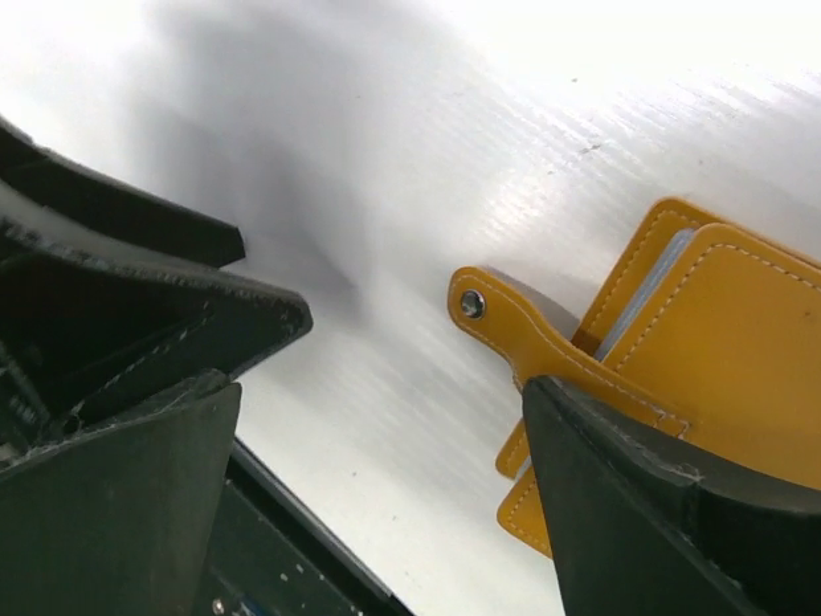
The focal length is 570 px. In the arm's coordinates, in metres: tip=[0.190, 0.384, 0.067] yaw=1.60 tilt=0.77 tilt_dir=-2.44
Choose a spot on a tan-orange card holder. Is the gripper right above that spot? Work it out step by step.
Tan-orange card holder: at (772, 360)
Going straight down, the gripper lands at: (462, 331)
Offset right in the picture ≈ 0.086 m
Offset up in the picture ≈ 0.013 m (measured parallel to the ground, though from here the point appears below the landing spot)
Picture right, in the arm's axes = (cos(yaw), sin(yaw)) = (cos(1.60), sin(1.60)) = (-0.029, 1.000)
Picture up, in the arm's axes = (-sin(yaw), cos(yaw)) = (-1.000, -0.029)
Move = offset right × picture right + offset up × picture up = 0.086 × (-0.029, 1.000) + 0.013 × (-1.000, -0.029) = (-0.015, 0.086) m
Target = tip + move = (0.190, 0.384) + (-0.015, 0.086) = (0.175, 0.470) m
Length of the move = √((-0.015)² + 0.086²) = 0.087 m
Lined up (within 0.02 m)? 0.087 ≥ 0.02, so no
